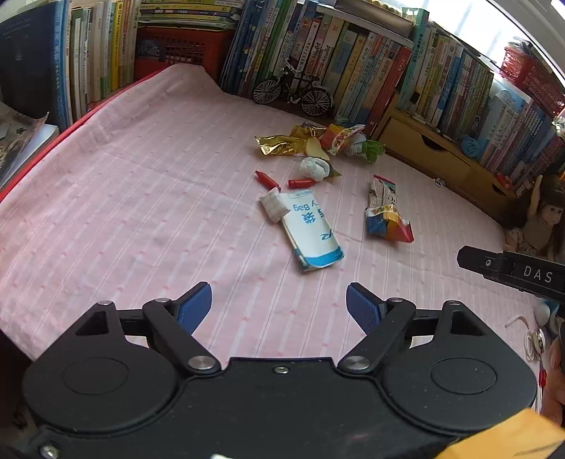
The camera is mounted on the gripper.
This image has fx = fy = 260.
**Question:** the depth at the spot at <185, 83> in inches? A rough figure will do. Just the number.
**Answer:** 18

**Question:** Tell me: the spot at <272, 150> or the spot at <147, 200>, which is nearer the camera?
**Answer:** spot at <147, 200>

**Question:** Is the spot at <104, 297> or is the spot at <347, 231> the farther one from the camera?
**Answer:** spot at <347, 231>

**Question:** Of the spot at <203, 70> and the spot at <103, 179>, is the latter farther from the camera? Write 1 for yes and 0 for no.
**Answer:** 0

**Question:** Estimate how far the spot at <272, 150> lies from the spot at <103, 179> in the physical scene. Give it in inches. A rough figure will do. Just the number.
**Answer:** 10

